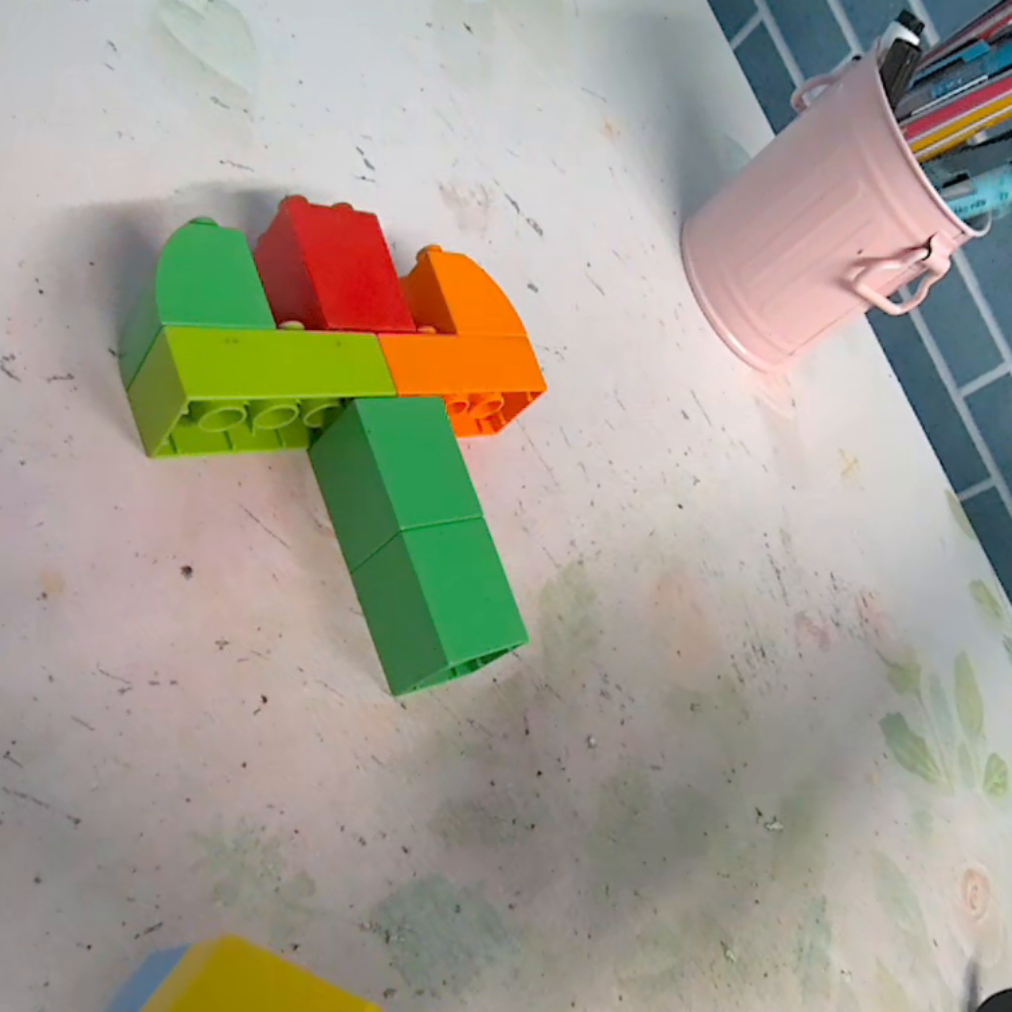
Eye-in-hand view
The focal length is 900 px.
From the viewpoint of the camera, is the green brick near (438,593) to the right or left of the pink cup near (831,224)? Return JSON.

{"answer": "left"}

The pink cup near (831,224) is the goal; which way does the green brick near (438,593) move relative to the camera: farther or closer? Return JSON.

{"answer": "farther"}

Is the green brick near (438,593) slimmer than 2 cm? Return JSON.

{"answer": false}

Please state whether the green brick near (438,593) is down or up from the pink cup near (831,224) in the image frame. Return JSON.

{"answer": "down"}

